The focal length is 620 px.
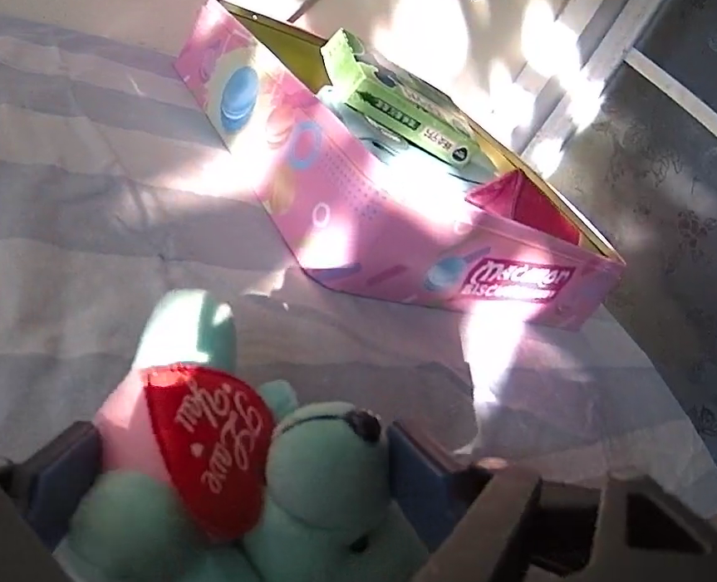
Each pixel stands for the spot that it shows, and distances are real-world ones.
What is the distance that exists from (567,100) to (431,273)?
1.885 feet

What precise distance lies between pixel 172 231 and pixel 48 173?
2.68 inches

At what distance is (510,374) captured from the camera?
385 mm

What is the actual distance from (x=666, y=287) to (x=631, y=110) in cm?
23.4

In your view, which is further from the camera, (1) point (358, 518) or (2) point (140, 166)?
(2) point (140, 166)

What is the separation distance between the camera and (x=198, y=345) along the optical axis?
154 mm

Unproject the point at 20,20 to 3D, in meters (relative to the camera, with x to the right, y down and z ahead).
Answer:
(-0.260, -0.220, 0.407)

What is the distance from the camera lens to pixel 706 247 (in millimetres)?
682

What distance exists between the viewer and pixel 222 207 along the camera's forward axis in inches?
13.30

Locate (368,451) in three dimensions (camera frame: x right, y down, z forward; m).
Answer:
(0.003, 0.035, 0.133)

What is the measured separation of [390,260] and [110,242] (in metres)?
0.148

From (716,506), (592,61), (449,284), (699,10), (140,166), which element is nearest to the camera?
(140,166)

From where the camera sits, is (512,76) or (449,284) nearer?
(449,284)

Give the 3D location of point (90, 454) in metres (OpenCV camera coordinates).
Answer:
(-0.056, 0.035, 0.120)

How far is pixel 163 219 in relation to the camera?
0.295m

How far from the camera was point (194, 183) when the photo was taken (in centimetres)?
34.3

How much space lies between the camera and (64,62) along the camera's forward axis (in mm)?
385

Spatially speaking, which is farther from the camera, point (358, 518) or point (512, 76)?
point (512, 76)

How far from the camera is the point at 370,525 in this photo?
130 mm

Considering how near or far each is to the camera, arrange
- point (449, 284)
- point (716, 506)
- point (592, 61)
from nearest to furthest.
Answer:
point (449, 284) < point (716, 506) < point (592, 61)

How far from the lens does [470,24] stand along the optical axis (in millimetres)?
701

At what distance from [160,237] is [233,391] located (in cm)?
16.5
